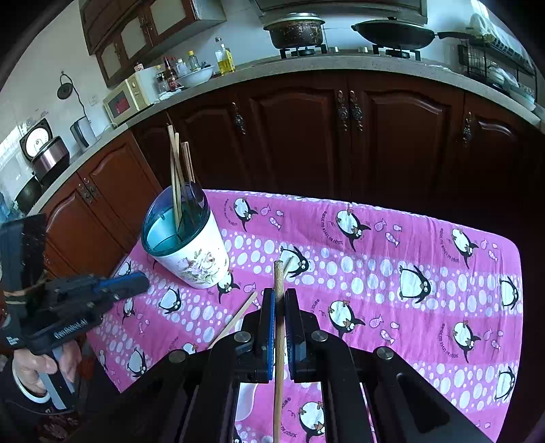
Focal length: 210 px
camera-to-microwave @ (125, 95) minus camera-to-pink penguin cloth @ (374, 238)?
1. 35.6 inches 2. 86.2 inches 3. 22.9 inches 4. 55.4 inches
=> 3. 22.9 inches
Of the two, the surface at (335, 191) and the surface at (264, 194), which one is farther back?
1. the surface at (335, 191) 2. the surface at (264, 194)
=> 1. the surface at (335, 191)
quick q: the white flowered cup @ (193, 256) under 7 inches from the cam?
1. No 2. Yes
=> 1. No
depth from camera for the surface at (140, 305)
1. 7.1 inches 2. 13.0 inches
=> 2. 13.0 inches
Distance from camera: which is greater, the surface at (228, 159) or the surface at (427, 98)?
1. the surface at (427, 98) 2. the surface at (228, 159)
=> 2. the surface at (228, 159)
